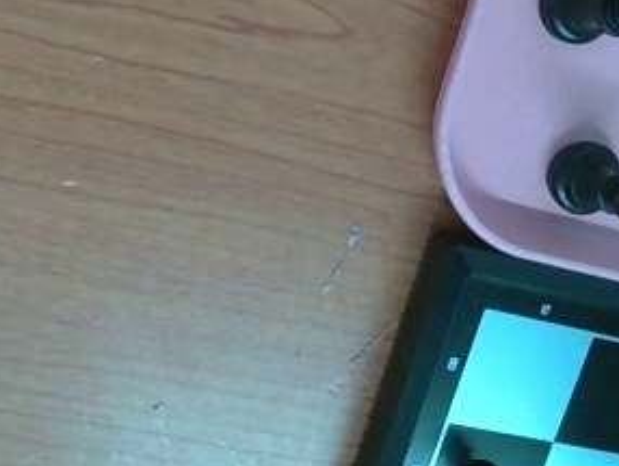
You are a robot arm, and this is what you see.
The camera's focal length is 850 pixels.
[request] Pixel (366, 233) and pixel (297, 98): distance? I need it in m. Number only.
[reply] 0.040
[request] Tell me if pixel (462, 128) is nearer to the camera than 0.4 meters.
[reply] yep
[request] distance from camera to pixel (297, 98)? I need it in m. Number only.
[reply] 0.211
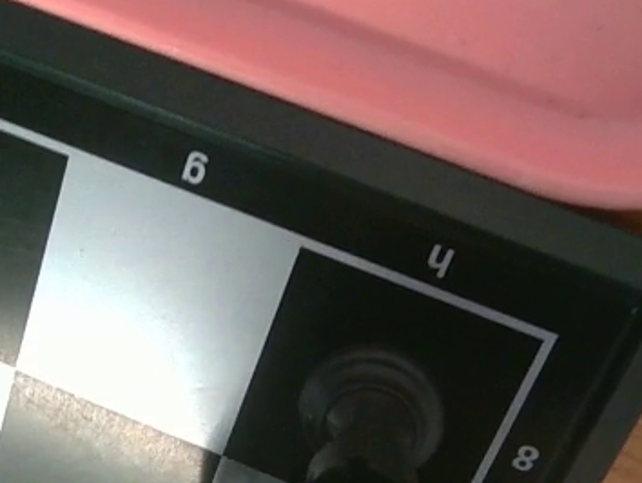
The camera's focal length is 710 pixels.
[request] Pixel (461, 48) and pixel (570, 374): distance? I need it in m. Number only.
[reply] 0.043
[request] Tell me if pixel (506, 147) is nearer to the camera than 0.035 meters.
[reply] nope
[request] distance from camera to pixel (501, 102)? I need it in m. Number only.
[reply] 0.093
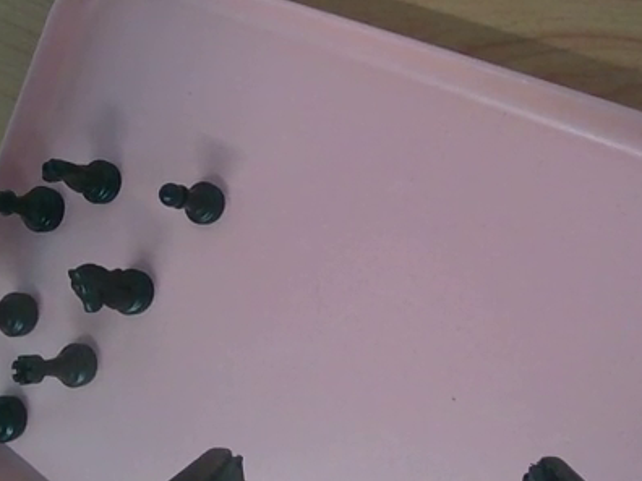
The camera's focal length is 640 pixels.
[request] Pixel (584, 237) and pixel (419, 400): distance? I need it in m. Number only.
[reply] 0.071
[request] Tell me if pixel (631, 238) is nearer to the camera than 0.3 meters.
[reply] yep
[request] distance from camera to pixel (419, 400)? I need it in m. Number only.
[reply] 0.195
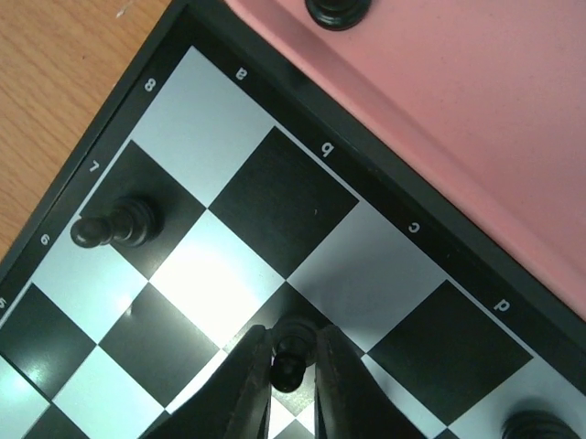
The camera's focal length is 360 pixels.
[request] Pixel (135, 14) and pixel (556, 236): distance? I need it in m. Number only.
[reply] 0.150
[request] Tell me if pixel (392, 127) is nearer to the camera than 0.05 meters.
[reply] nope
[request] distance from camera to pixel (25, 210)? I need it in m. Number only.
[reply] 0.138
